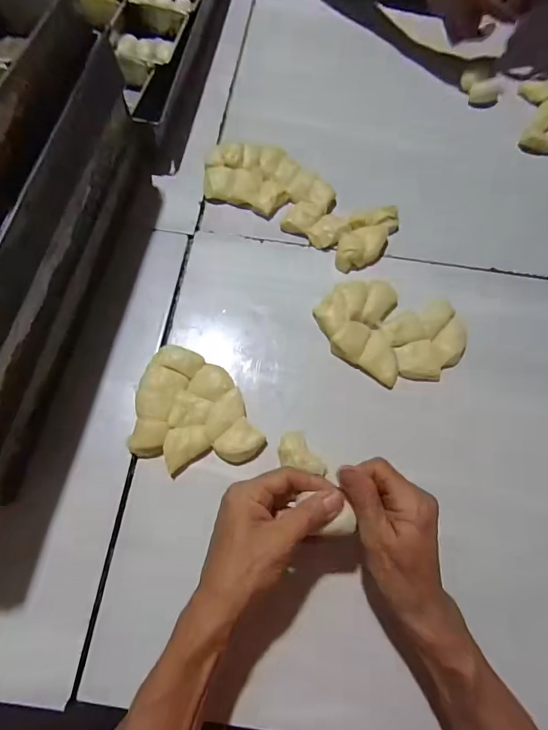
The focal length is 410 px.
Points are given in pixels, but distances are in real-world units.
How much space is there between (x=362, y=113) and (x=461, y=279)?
1.128ft

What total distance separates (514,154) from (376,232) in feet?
0.94

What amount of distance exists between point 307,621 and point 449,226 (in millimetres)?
626

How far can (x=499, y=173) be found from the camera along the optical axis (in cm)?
62.9

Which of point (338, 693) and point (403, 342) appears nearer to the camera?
point (338, 693)

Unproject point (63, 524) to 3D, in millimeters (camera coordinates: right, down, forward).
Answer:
(-207, 157, 405)

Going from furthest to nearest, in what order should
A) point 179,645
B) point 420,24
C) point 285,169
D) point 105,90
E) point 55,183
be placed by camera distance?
point 420,24, point 285,169, point 105,90, point 55,183, point 179,645

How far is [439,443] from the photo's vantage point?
0.68 meters

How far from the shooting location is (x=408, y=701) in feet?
1.19

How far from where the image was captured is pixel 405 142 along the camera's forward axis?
71.3cm

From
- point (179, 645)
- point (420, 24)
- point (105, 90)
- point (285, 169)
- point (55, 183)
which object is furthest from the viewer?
point (420, 24)

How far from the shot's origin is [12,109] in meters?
0.32

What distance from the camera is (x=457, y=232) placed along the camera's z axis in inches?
27.08

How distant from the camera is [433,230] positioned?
28.16 inches

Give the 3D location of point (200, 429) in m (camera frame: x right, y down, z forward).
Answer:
(-0.075, 0.066, 0.420)

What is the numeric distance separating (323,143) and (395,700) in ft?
2.69

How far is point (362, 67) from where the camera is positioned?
0.70 meters

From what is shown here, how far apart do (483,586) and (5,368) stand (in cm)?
66.4

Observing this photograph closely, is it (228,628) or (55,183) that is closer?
(228,628)

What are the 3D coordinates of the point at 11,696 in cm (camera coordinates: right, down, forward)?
(-21.5, 27.2, 33.7)

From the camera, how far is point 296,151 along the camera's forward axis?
0.78m

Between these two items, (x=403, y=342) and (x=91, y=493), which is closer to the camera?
(x=91, y=493)

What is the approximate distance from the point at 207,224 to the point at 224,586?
416mm
